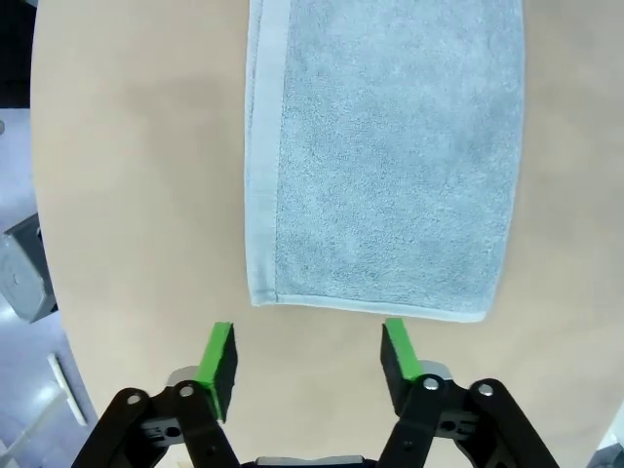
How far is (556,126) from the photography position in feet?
0.637

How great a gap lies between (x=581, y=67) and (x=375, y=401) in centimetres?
30.5

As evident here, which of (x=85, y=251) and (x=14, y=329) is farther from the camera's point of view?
(x=14, y=329)

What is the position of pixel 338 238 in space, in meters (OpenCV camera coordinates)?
(0.018, -0.001, 0.230)

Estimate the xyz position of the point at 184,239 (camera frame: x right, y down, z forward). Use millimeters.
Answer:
(-90, 0, 241)

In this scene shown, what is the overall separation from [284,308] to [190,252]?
0.078 meters

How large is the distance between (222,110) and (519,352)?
0.287 metres

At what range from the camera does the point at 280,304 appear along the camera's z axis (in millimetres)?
247

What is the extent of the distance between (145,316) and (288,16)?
24.7 cm

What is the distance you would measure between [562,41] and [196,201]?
0.286 meters

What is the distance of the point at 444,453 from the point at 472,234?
0.710 feet

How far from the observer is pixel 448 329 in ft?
0.793

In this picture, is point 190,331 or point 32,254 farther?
point 32,254

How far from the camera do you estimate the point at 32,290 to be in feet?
2.740

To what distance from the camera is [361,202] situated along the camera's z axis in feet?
0.729

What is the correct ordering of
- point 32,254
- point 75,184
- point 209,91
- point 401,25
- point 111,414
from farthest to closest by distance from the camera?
1. point 32,254
2. point 75,184
3. point 209,91
4. point 401,25
5. point 111,414

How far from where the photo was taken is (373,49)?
0.195 metres

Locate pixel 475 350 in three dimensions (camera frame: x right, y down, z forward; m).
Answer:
(0.127, 0.086, 0.245)

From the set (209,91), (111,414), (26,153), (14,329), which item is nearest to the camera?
(111,414)

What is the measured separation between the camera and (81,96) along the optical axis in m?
0.218

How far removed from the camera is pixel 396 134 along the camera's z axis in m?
0.208

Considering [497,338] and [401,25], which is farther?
[497,338]

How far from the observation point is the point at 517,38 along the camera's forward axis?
181mm
